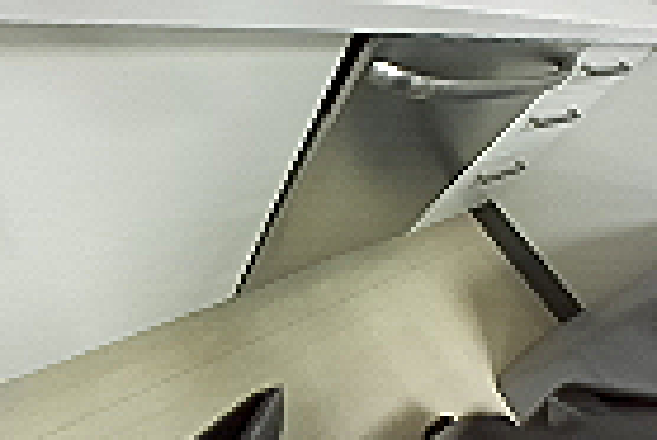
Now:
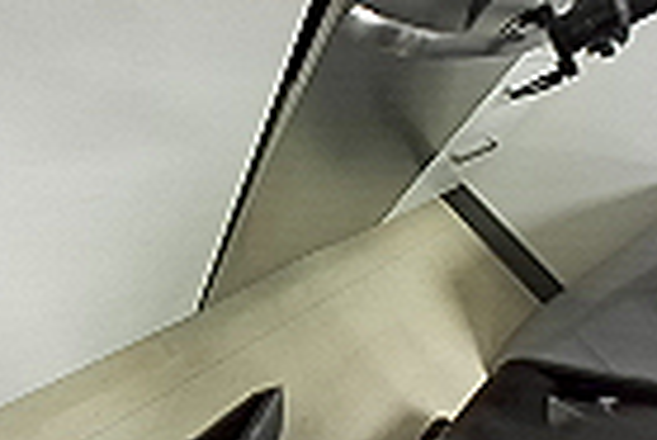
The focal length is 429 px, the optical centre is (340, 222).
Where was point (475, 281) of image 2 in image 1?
[494, 295]
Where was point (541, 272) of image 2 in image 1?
[561, 292]
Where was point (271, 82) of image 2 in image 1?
[310, 114]
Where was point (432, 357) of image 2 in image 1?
[444, 361]
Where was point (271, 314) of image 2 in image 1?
[299, 306]
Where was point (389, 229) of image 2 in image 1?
[416, 238]
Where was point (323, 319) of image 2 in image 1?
[345, 315]
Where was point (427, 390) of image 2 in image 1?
[436, 391]
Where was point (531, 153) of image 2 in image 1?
[560, 177]
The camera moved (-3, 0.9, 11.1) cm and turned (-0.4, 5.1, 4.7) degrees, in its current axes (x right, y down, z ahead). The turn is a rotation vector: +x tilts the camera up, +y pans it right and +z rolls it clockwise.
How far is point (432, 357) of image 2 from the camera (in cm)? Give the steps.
In image 1: (444, 361)
Lens distortion: small
Without the rotation = (444, 361) rotated by (0.4, -5.1, -4.7) degrees = (415, 348)
Disparity in x = 415 − 432 = -17 px
Pixels from centre = 415 − 340 = 75 px
Depth = (focal length × move right − pixels from centre × move ahead) / disparity = (429 × (-3) − 75 × 11.1) / (-17) = (-1287 − 832.5) / (-17) = -2119.5 / (-17) = 124.7 cm
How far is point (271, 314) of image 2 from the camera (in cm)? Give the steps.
In image 1: (299, 306)
Lens distortion: small
Without the rotation = (299, 306) rotated by (0.4, -5.1, -4.7) degrees = (267, 309)
Disparity in y = 309 − 314 = -5 px, too small to triangulate
Depth ≈ 109.5 cm
